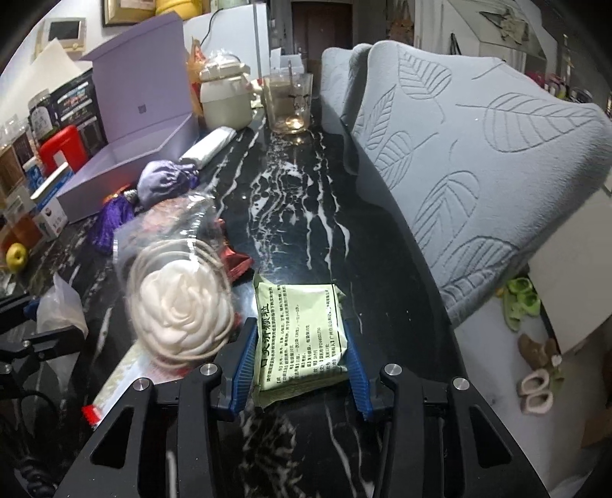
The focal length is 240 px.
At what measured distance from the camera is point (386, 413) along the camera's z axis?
0.209 ft

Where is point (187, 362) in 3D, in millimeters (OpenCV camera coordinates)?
(-62, 55, 109)

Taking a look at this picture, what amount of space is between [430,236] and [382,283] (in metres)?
0.115

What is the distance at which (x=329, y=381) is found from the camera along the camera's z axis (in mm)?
108

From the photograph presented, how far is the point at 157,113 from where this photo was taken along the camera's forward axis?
34.6 cm

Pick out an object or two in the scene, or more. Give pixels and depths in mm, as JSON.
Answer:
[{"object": "white fabric rose", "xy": [180, 303], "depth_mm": 119}, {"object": "green sachet", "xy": [300, 330], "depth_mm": 111}, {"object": "grey leaf-pattern chair", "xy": [478, 172], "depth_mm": 169}]

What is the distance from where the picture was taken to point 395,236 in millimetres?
199

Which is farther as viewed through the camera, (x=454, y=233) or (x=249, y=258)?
(x=454, y=233)

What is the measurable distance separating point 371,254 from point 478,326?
3.598 ft

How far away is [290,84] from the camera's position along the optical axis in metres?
0.303

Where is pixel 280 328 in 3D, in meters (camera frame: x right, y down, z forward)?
(-0.010, 0.033, 0.113)

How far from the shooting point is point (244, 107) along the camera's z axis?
37.0 cm

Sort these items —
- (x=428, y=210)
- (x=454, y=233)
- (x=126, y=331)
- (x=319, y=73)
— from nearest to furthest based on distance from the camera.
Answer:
(x=126, y=331) < (x=454, y=233) < (x=428, y=210) < (x=319, y=73)

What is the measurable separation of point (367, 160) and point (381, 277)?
206 millimetres

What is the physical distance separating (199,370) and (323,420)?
75mm

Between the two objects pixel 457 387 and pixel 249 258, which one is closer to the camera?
pixel 457 387

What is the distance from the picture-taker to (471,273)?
173 mm

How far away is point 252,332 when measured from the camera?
106mm
